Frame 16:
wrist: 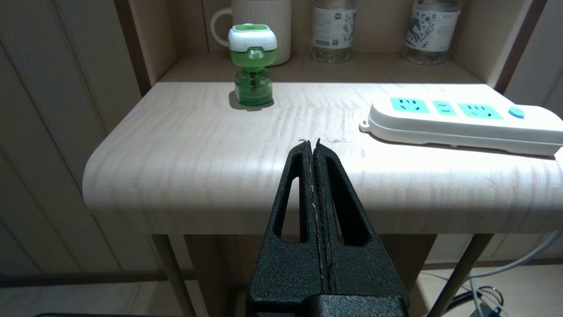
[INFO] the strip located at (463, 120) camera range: 10 inches
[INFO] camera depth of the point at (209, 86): 16 inches
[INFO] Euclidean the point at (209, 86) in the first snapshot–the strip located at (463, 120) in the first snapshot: 12 inches
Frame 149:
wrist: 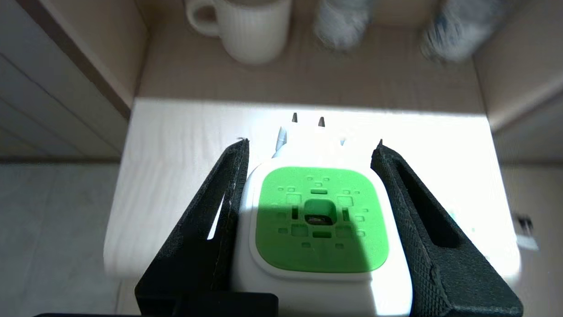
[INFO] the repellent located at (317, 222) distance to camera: 3 inches
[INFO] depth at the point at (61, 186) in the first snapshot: 31 inches
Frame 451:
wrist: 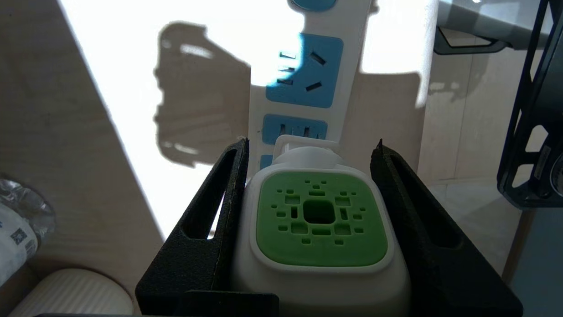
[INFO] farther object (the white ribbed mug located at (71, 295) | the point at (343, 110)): the white ribbed mug located at (71, 295)
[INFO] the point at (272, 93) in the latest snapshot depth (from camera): 6 inches
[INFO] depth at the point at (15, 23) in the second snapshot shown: 20 inches
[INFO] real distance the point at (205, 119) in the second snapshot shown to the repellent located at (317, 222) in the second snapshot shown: 12 inches
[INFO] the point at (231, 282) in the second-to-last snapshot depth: 3 inches
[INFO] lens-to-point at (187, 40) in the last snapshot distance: 7 inches
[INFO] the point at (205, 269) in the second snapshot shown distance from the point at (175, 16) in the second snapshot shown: 17 inches
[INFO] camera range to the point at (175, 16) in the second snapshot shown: 17 inches
